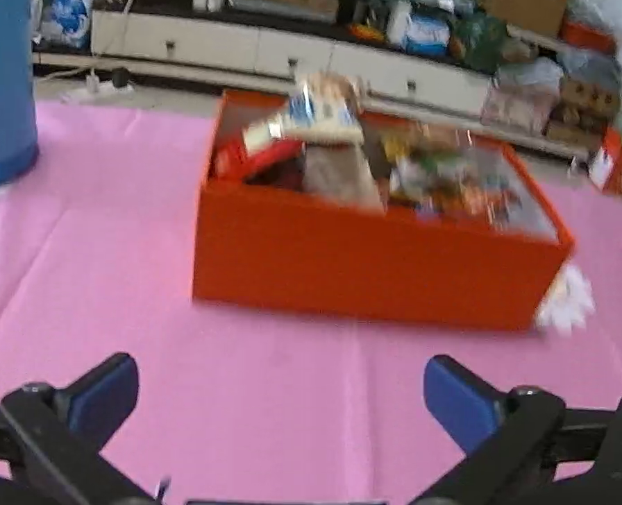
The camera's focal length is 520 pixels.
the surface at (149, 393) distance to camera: 31.0 cm
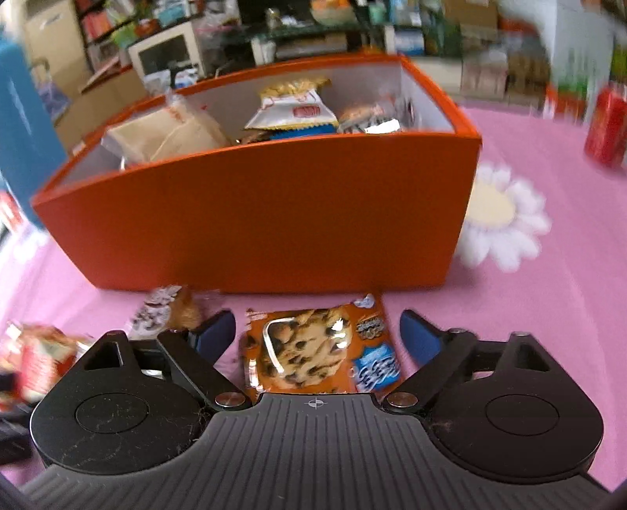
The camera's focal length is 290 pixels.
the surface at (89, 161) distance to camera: 19.6 cm
